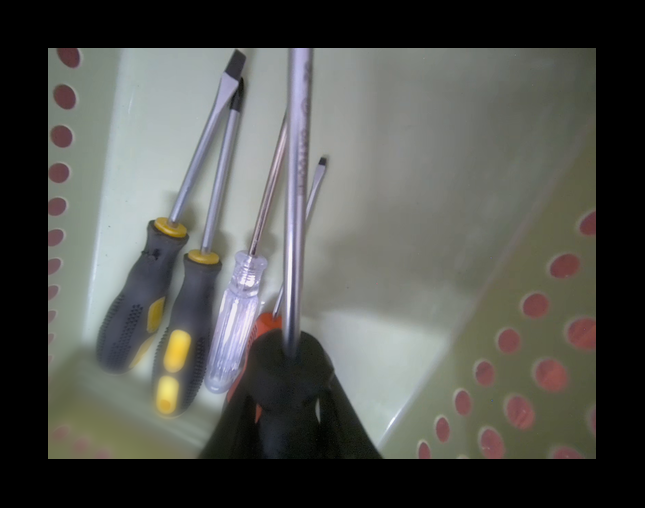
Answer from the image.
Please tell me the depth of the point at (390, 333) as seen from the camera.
124 mm

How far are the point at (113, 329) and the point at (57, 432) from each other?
98 mm

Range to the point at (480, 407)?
96 mm

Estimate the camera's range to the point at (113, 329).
102 mm

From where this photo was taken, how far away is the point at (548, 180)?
103 mm

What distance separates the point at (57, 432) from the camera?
125 mm

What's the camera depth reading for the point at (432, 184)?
107 mm

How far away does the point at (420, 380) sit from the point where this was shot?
128 mm

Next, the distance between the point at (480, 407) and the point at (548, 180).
86 mm

